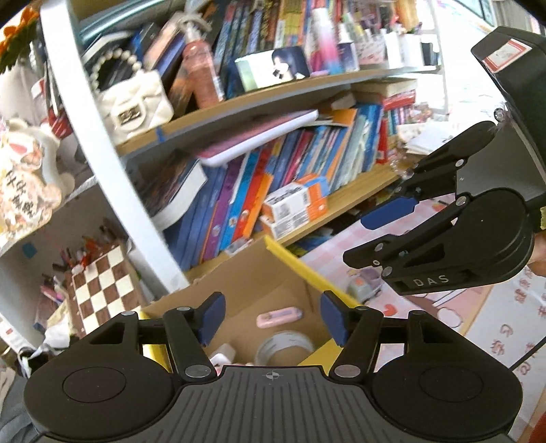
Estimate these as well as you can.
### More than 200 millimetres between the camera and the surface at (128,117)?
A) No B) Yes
B

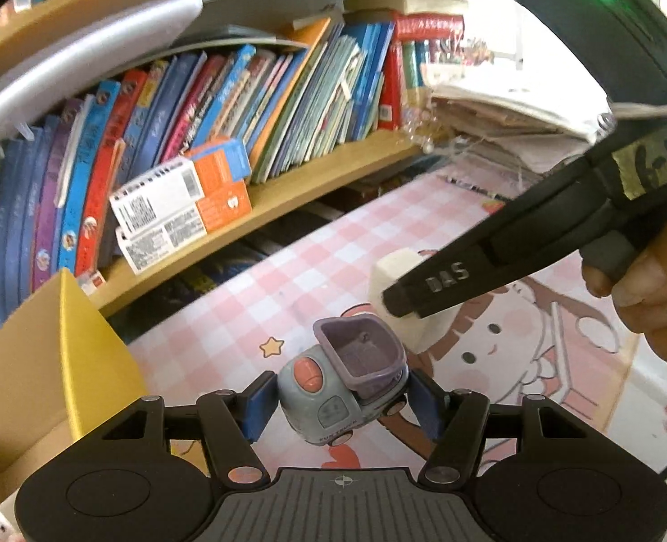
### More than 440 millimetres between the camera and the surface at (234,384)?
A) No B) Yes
A

